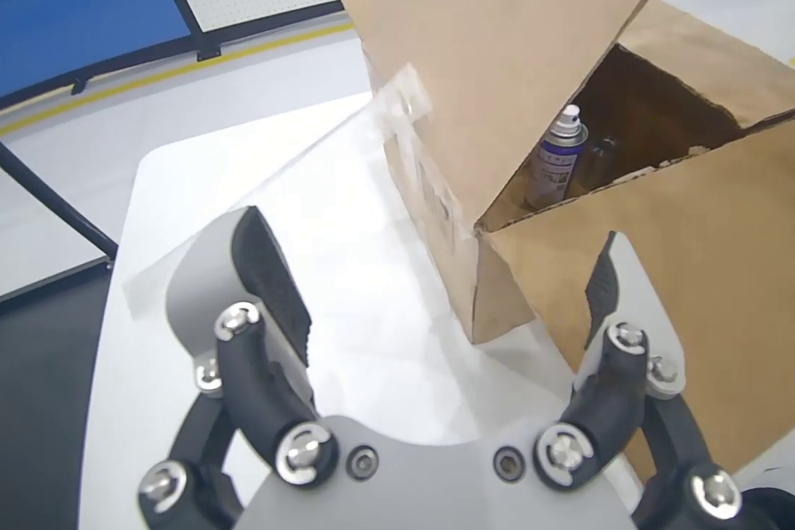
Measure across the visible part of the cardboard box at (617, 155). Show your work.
Real size: about 30.9 cm
Edges: (515, 326), (699, 22)
Size in the image = sqrt((699 - 515)^2 + (326 - 22)^2) = 355 px
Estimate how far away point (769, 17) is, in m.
2.074
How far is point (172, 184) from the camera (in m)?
0.442
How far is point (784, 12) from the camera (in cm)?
211.6
